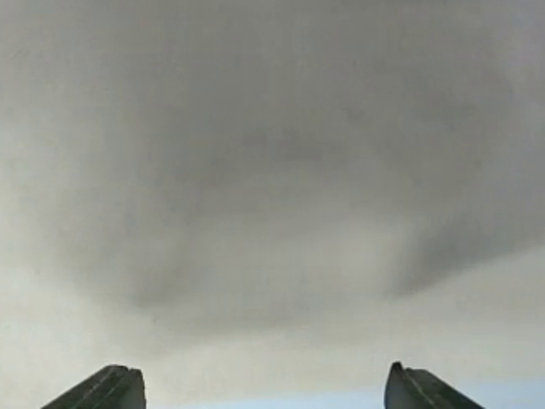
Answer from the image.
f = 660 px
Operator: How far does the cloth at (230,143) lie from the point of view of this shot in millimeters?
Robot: roughly 123 mm
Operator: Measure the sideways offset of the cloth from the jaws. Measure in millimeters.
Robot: left: 4 mm
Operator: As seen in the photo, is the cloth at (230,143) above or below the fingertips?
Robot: above
